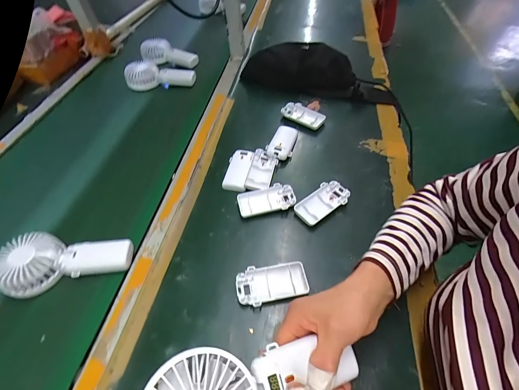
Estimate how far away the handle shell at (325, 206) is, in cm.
45.4
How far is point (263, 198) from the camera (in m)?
0.454
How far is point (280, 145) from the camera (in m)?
0.535
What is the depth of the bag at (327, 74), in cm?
66.9
